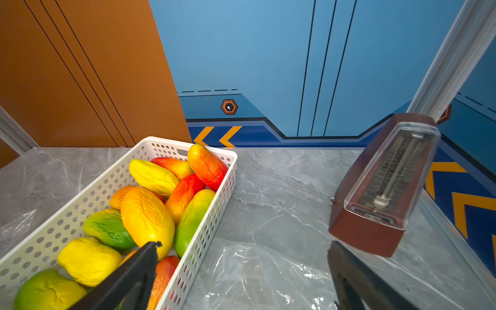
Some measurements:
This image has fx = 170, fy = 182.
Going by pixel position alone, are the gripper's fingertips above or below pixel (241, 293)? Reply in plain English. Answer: In the picture, the gripper's fingertips are above pixel (241, 293).
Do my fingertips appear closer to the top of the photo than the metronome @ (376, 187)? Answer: No.
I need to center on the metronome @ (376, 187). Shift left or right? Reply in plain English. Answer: To reach the metronome @ (376, 187), the hand has to go right.
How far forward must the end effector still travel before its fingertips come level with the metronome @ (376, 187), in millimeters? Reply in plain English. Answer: The forward distance from the fingertips along the approach axis to the metronome @ (376, 187) is 133 millimeters.
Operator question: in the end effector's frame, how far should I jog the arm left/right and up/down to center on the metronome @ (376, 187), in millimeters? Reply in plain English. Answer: The alignment correction needed for the metronome @ (376, 187) in the gripper's own frame is 183 millimeters to the right and 61 millimeters down.
